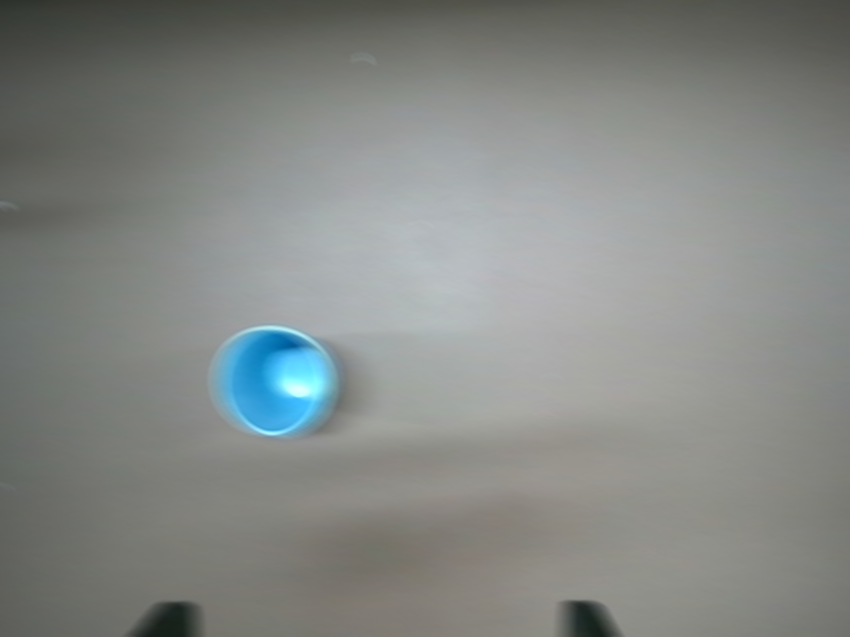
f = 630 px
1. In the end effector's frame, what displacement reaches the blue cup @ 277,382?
left 11.7 centimeters; up 2.5 centimeters; forward 38.8 centimeters
